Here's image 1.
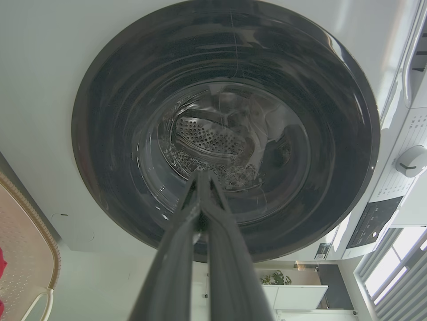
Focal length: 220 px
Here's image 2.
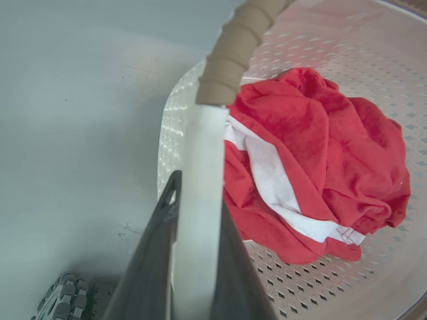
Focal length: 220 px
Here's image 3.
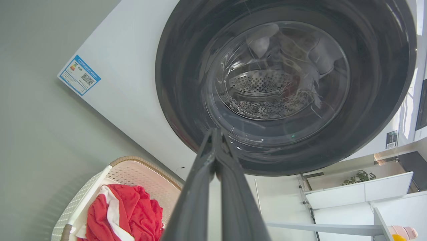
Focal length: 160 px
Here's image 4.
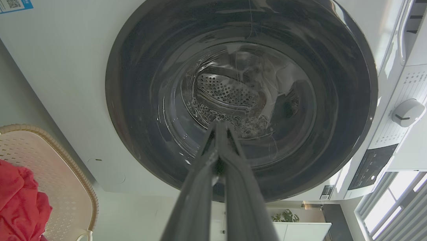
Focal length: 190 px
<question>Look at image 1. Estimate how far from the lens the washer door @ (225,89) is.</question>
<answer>33.5 cm</answer>
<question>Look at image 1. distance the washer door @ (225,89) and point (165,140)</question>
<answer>14.4 cm</answer>
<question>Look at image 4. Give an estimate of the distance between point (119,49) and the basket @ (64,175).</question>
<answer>29.4 cm</answer>
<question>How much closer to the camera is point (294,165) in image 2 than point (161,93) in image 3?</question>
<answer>18.9 cm</answer>
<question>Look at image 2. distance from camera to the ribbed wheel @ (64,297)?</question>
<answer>26.4 cm</answer>
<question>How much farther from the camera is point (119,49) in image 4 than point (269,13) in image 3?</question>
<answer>5.0 cm</answer>
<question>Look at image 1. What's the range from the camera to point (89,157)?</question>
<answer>35.5 cm</answer>
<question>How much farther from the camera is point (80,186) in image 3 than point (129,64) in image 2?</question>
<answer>6.7 cm</answer>
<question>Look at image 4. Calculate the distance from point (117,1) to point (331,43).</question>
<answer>32.6 cm</answer>
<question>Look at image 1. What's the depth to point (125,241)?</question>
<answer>53.0 cm</answer>
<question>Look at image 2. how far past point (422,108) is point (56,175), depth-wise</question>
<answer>8.4 cm</answer>
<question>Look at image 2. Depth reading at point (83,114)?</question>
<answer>30.8 cm</answer>
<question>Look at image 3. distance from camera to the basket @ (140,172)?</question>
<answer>42.6 cm</answer>
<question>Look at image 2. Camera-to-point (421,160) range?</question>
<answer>23.2 cm</answer>
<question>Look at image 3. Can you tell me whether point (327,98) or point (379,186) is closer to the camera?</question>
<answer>Point (327,98)</answer>
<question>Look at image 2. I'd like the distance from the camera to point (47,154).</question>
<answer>29.5 cm</answer>
